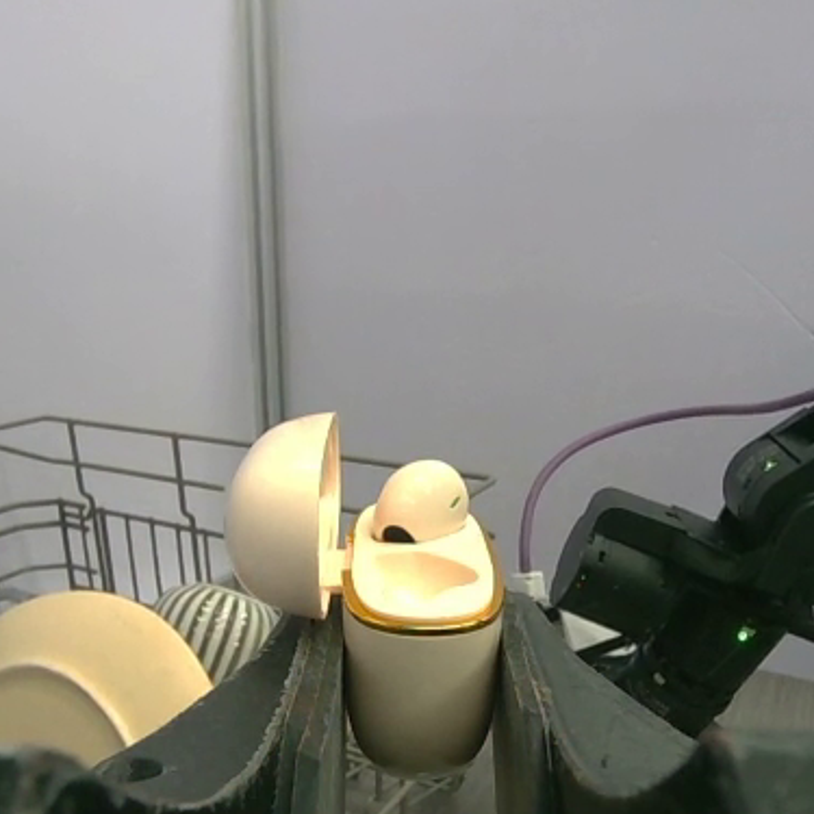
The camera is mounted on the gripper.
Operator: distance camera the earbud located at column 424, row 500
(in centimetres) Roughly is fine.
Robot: 13 cm from the camera.
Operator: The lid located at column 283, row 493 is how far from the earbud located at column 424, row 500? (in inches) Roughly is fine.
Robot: Just about 1 in.
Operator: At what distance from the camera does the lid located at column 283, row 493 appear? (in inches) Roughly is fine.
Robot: I'd say 4 in.
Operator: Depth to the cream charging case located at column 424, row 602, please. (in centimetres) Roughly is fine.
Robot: 11 cm or so.
